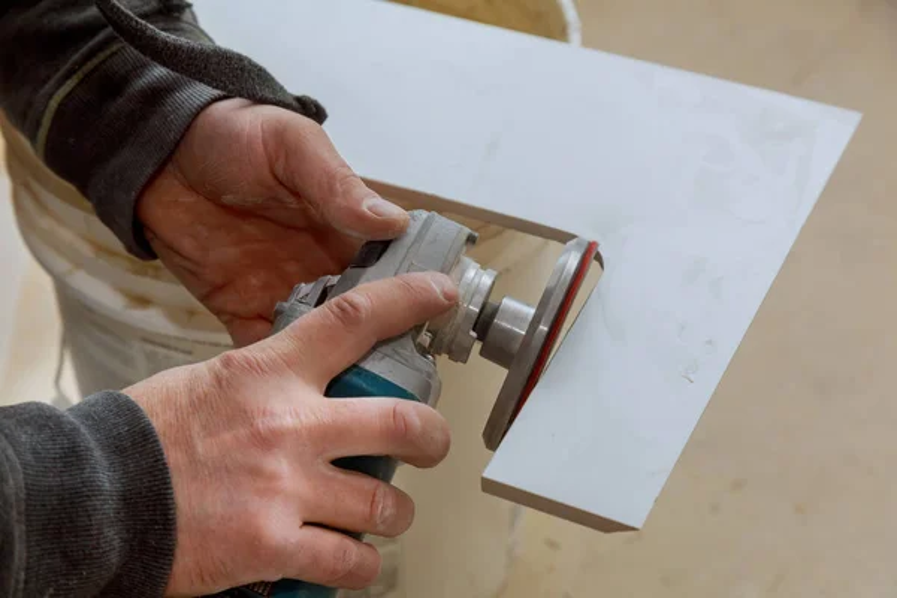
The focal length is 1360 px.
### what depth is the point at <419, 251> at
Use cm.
Its depth is about 60.6cm.

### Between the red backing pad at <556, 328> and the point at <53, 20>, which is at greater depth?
The point at <53, 20> is further.

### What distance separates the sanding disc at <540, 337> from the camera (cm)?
I'd say 59.0cm.

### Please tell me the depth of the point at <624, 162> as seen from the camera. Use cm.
Depth: 68.1cm.

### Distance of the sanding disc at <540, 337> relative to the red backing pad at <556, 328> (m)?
Just about 0.009m.

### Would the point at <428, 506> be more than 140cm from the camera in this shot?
no

